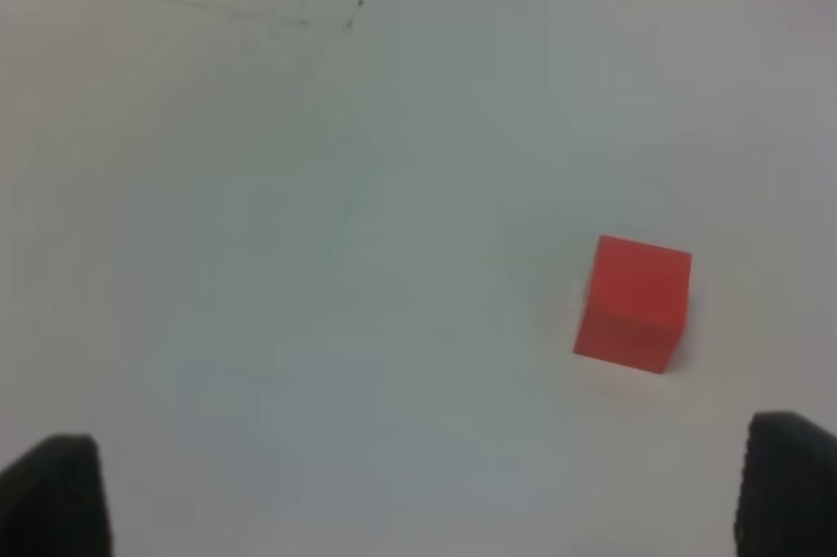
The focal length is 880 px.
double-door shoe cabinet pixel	no double-door shoe cabinet in view
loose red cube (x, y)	column 633, row 303
